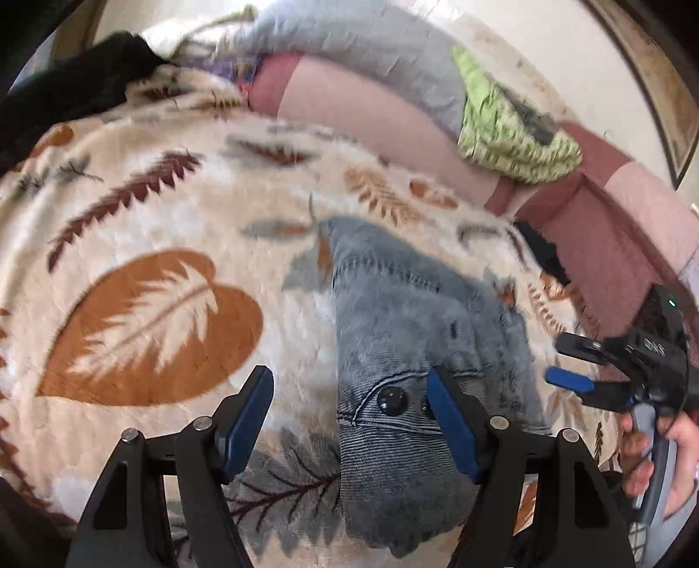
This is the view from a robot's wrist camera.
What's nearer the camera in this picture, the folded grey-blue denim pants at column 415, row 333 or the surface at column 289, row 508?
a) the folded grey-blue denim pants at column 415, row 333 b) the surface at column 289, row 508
b)
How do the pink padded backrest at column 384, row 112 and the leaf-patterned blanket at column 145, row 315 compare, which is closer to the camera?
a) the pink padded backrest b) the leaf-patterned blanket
b)
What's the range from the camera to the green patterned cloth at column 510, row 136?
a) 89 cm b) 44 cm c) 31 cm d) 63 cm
b)
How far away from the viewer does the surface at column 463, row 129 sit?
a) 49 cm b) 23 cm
a)
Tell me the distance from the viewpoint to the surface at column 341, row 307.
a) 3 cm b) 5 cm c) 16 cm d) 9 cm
c)
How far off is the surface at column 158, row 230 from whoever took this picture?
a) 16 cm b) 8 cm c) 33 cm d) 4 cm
a)
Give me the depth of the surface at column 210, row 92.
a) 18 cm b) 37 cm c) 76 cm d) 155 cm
b)
